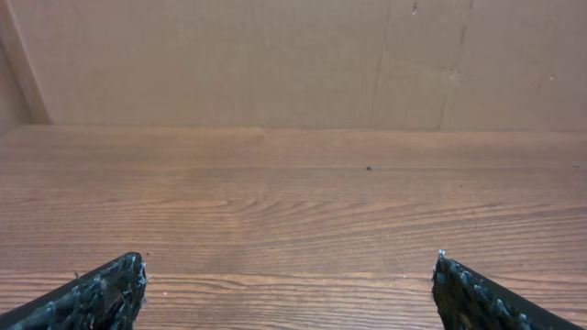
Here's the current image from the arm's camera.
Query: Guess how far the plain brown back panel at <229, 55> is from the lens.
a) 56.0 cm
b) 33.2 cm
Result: a)
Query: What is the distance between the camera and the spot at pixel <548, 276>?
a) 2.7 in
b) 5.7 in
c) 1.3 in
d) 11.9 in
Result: d)
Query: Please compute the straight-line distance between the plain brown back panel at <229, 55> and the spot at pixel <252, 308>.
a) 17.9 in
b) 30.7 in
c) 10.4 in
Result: a)
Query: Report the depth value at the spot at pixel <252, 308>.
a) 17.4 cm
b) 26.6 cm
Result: b)
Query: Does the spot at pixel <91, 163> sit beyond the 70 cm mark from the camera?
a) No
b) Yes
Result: a)
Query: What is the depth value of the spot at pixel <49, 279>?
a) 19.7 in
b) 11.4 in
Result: b)
